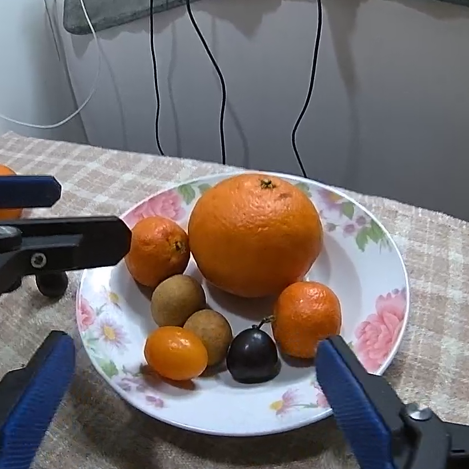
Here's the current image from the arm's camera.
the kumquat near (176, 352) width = 2.8 centimeters
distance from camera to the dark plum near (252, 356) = 15.6 centimeters
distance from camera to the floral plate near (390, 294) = 16.1 centimeters
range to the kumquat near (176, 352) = 14.6 centimeters
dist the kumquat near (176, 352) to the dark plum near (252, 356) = 3.7 centimeters
